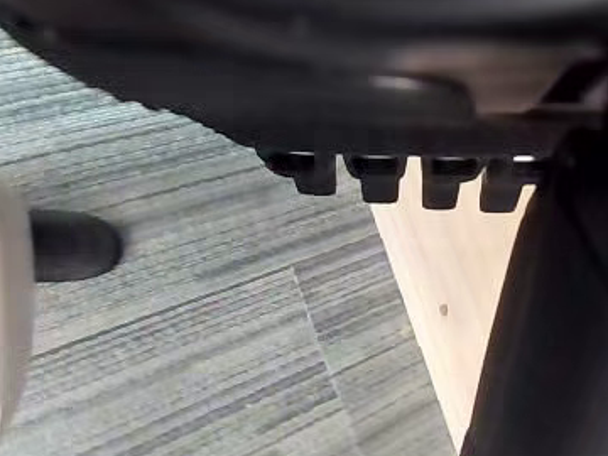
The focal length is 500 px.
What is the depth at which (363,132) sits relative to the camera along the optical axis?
0.215 feet

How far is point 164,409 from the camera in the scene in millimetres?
565

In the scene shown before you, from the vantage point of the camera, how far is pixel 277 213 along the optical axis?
60.2 centimetres

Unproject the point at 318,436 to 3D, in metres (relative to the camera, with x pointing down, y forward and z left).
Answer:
(0.243, 0.591, -0.017)

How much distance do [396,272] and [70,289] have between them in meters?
0.344

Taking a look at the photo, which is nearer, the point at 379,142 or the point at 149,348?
the point at 379,142

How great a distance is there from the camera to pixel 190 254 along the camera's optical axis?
58.1 centimetres

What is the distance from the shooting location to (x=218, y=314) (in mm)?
582

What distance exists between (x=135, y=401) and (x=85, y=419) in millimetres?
46

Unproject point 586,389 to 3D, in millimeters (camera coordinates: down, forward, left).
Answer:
(16, 45, -28)

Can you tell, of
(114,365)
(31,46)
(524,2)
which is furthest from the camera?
(114,365)

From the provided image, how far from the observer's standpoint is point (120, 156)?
0.575 m

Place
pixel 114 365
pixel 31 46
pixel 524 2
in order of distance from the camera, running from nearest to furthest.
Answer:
pixel 524 2
pixel 31 46
pixel 114 365

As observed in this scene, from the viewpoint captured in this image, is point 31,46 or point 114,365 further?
point 114,365

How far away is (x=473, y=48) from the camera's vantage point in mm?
44

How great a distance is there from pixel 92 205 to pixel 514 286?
0.561 metres

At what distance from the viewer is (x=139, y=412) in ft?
1.836

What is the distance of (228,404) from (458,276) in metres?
0.291

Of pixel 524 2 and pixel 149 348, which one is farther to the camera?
pixel 149 348

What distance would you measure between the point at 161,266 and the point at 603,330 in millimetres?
560

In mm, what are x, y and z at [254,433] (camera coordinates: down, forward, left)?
(228, 578, 53)

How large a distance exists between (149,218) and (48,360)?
0.164 metres

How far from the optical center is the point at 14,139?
1.833 feet
